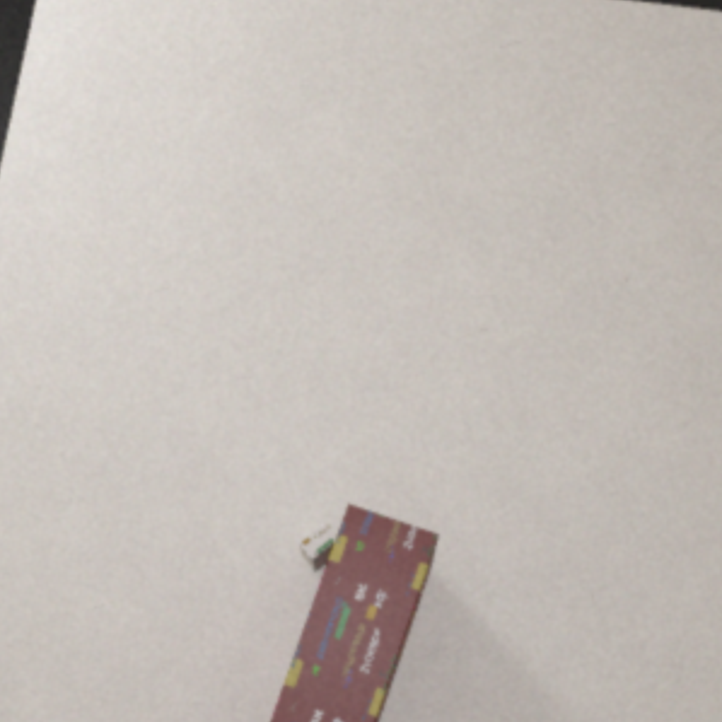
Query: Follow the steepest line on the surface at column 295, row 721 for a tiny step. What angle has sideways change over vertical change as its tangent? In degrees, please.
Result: 90
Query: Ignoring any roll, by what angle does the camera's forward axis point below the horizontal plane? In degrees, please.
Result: 73
